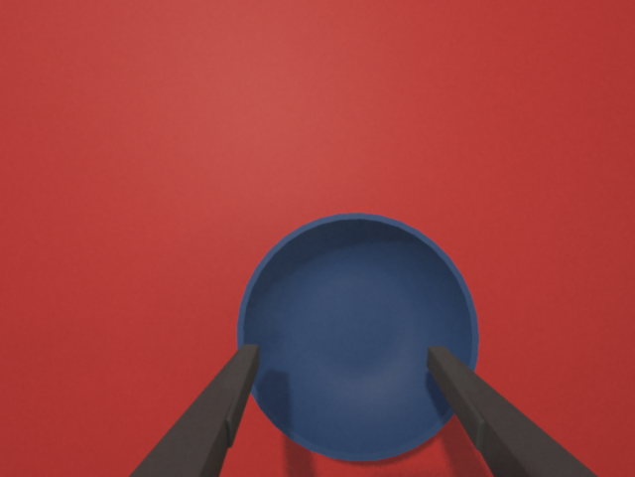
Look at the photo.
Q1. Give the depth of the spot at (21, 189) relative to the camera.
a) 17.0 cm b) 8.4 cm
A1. a

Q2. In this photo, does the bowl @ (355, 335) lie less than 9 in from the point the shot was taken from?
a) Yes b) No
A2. a

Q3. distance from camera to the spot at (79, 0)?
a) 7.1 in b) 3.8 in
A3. a

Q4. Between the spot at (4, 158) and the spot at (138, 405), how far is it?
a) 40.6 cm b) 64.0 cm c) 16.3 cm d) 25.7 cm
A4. c

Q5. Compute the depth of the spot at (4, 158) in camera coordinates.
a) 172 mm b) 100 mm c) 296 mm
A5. a

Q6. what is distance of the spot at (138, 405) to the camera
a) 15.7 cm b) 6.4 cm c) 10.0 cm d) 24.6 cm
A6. a

